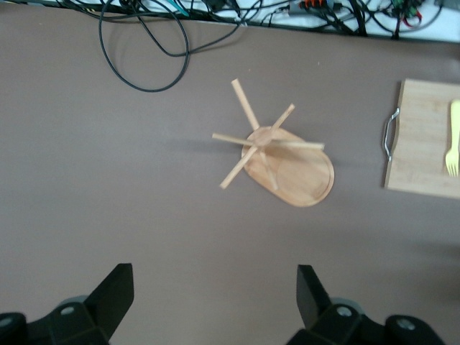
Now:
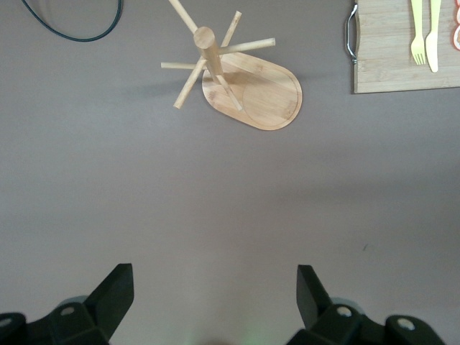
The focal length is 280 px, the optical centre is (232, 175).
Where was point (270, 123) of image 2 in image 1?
[298, 199]
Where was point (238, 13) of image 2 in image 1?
[292, 106]
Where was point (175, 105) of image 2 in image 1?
[222, 185]
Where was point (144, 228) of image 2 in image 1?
[155, 273]
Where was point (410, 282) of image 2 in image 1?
out of view
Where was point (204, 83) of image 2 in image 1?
[244, 150]
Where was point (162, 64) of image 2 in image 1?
[214, 134]
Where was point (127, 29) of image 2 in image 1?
[185, 89]
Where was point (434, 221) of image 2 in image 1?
[449, 333]
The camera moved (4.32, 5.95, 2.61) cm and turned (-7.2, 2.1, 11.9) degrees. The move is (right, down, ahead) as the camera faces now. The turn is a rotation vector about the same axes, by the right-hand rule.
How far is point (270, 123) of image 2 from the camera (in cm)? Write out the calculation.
Same point in image 1: (298, 199)
Lens distortion: small
Without the rotation = (298, 199) rotated by (7.2, -2.1, -11.9) degrees = (287, 151)
Disparity in y = 151 − 123 = 28 px
Pixels from centre = 151 − 175 = -24 px
Depth = (focal length × move down − pixels from centre × move ahead) / disparity = (280 × 5.95 − (-24) × 2.61) / 28 = (1666 − (-62.64)) / 28 = 1728.64 / 28 = 61.7 cm
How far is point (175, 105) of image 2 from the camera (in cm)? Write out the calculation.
Same point in image 1: (222, 185)
Lens distortion: small
Without the rotation = (222, 185) rotated by (7.2, -2.1, -11.9) degrees = (210, 153)
Disparity in y = 153 − 105 = 48 px
Pixels from centre = 153 − 175 = -22 px
Depth = (focal length × move down − pixels from centre × move ahead) / disparity = (280 × 5.95 − (-22) × 2.61) / 48 = (1666 − (-57.42)) / 48 = 1723.42 / 48 = 35.9 cm
